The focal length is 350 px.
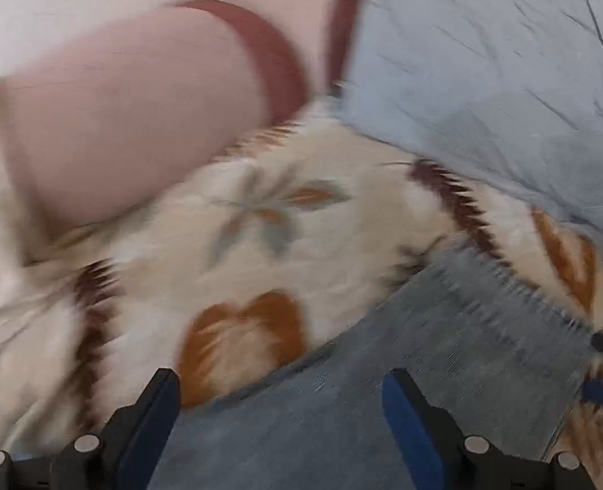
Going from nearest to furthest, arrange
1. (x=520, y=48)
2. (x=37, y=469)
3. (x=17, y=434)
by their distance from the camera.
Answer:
(x=37, y=469), (x=17, y=434), (x=520, y=48)

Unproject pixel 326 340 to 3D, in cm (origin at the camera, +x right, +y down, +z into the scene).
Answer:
(2.0, 7.2, 25.5)

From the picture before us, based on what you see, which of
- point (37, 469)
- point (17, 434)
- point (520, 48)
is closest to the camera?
point (37, 469)

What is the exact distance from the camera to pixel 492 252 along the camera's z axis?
0.317 meters

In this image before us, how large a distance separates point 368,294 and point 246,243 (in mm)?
126

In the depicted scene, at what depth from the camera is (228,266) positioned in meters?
0.313

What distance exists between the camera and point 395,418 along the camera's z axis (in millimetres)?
93

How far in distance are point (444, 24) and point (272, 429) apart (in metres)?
0.487

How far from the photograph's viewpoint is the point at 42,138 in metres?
0.307

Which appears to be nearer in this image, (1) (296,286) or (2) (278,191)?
(1) (296,286)

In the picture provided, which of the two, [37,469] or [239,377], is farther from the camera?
[239,377]

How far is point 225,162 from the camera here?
1.475 ft

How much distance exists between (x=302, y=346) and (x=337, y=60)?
46.0 centimetres

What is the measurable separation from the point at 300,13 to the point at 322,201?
380mm

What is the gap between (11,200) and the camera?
0.271 meters

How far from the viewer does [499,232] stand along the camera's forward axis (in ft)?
1.109

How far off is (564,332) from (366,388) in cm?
18.7

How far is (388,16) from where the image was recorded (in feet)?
1.308

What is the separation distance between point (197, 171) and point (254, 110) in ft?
0.413

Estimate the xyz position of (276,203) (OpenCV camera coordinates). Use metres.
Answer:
(-0.027, -0.046, 0.376)

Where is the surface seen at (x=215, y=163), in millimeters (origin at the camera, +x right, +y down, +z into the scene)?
(-115, -112, 452)

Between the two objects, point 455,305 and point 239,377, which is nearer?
point 239,377

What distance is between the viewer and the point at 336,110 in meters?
0.505
